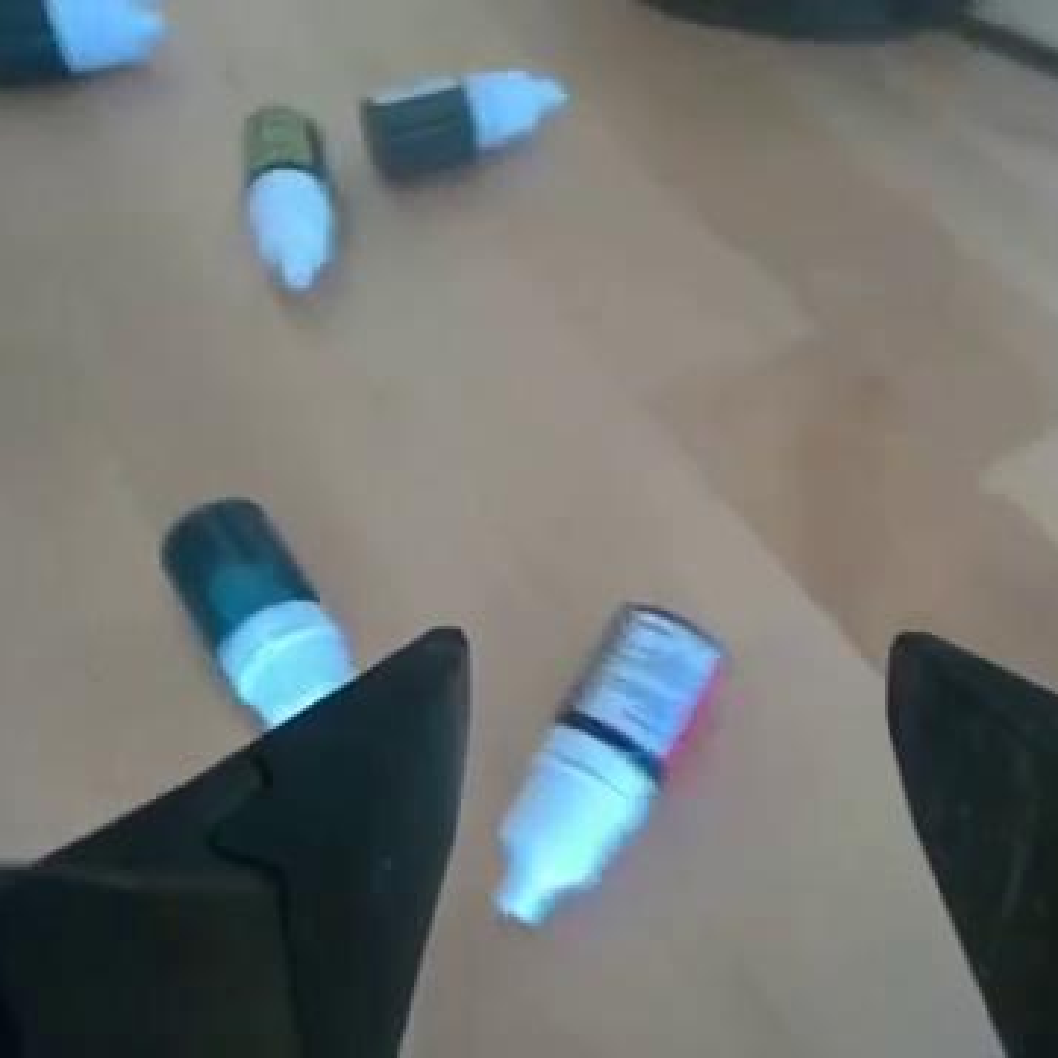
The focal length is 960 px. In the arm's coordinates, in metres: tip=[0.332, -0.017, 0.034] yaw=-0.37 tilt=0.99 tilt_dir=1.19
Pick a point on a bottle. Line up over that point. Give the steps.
Bottle: pixel (645, 689)
Going straight down, the gripper lands at: (662, 829)
Offset right in the picture: about -0.003 m
Offset up in the picture: about 0.016 m
Picture right, in the arm's axes = (cos(yaw), sin(yaw)) = (cos(-0.37), sin(-0.37)) = (0.932, -0.362)
Picture up, in the arm's axes = (-sin(yaw), cos(yaw)) = (0.362, 0.932)
Move = offset right * picture right + offset up * picture up = -0.003 * (0.932, -0.362) + 0.016 * (0.362, 0.932) = (0.003, 0.016) m
Target = tip + move = (0.332, -0.017) + (0.003, 0.016) = (0.335, -0.001) m
Distance to move = sqrt(0.003^2 + 0.016^2) = 0.016 m
Lined up before the move (within 0.02 m)? 0.016 < 0.02, so yes
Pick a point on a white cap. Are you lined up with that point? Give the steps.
White cap: pixel (292, 210)
Going straight down, the gripper lands at: (662, 829)
Offset right in the picture: about -0.075 m
Offset up in the picture: about 0.124 m
Picture right, in the arm's axes = (cos(yaw), sin(yaw)) = (cos(-0.37), sin(-0.37)) = (0.932, -0.362)
Picture up, in the arm's axes = (-sin(yaw), cos(yaw)) = (0.362, 0.932)
Move = offset right * picture right + offset up * picture up = -0.075 * (0.932, -0.362) + 0.124 * (0.362, 0.932) = (-0.025, 0.143) m
Target = tip + move = (0.332, -0.017) + (-0.025, 0.143) = (0.307, 0.126) m
Distance to move = sqrt((-0.025)^2 + 0.143^2) = 0.145 m
Lined up (within 0.02 m)? 0.145 >= 0.02, so no
